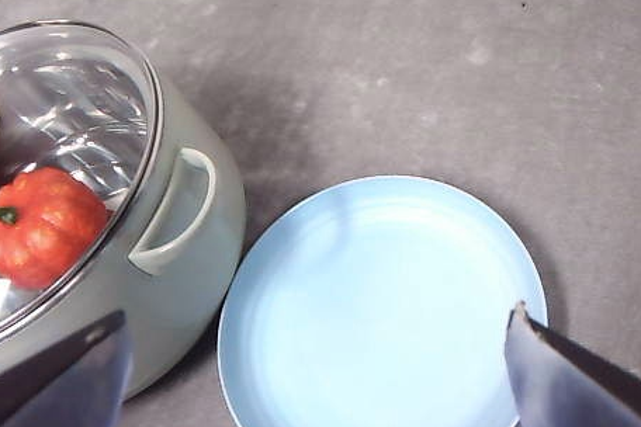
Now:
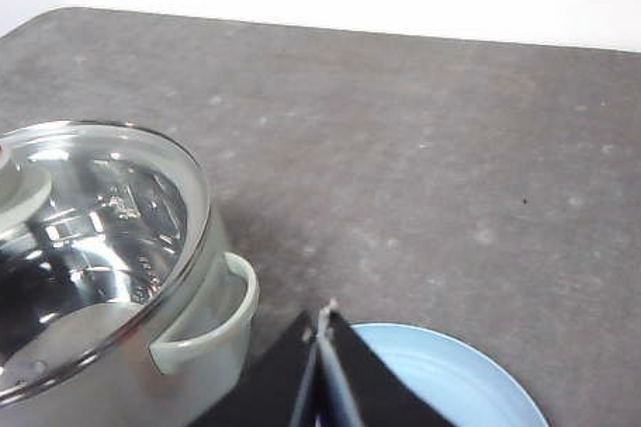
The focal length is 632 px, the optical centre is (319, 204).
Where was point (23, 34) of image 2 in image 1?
out of view
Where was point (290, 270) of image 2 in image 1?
[283, 130]
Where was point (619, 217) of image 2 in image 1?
[627, 4]
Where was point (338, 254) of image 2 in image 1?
[329, 104]
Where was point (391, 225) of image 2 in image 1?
[381, 61]
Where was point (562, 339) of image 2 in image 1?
[558, 159]
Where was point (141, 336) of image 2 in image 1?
[116, 250]
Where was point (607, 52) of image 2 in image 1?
out of view
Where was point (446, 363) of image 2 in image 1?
[436, 205]
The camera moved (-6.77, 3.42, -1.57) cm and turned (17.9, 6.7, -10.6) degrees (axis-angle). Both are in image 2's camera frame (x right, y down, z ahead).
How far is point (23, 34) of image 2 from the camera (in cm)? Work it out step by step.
In image 1: out of view, so can't triangulate
Depth ≈ 97.0 cm
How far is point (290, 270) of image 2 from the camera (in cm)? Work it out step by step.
In image 1: (283, 130)
Lens distortion: small
With the camera's turn undone = (283, 130) rotated by (-17.9, -6.7, 10.6) degrees = (203, 316)
Shift in x = 203 - 290 = -87 px
Pixels from centre = 203 - 319 = -116 px
Depth = (focal length * move right - pixels from centre * move ahead) / shift = (632 * (-6.77) - (-116) * (-1.57)) / (-87) = (-4278.64 - 182.12) / (-87) = -4460.76 / (-87) = 51.3 cm
